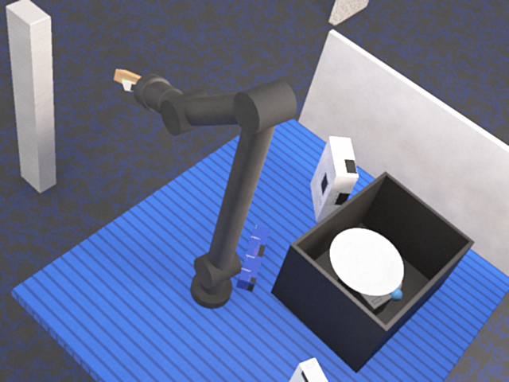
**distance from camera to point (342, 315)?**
approximately 1.60 m

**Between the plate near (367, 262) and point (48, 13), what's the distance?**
approximately 2.58 m

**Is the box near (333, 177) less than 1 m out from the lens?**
no

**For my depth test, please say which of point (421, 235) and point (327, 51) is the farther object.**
point (327, 51)

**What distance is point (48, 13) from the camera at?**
approximately 3.59 m

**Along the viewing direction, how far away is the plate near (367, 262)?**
approximately 1.71 m

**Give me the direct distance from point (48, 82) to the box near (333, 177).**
approximately 1.18 m

